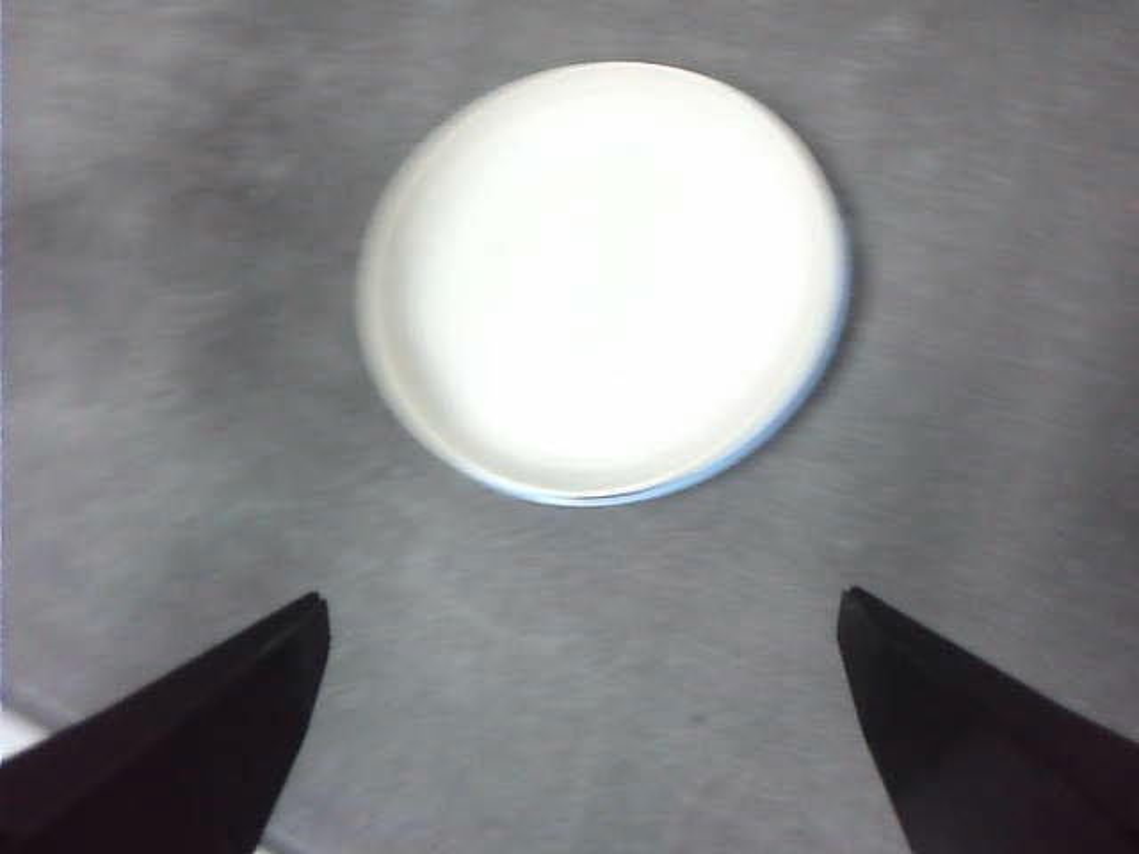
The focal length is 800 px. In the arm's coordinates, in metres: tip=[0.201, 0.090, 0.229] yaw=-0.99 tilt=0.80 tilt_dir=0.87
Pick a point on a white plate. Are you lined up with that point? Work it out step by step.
White plate: at (605, 274)
Where the gripper would land if it went straight down: (734, 700)
Offset right in the picture ≈ -0.047 m
Offset up in the picture ≈ 0.190 m
Picture right, in the arm's axes = (cos(yaw), sin(yaw)) = (cos(-0.99), sin(-0.99)) = (0.549, -0.836)
Picture up, in the arm's axes = (-sin(yaw), cos(yaw)) = (0.836, 0.549)
Move = offset right × picture right + offset up × picture up = -0.047 × (0.549, -0.836) + 0.190 × (0.836, 0.549) = (0.133, 0.144) m
Goal = tip + move = (0.201, 0.090) + (0.133, 0.144) = (0.334, 0.234) m
Distance to move = √(0.133² + 0.144²) = 0.196 m
Lined up (within 0.02 m)? 0.196 ≥ 0.02, so no
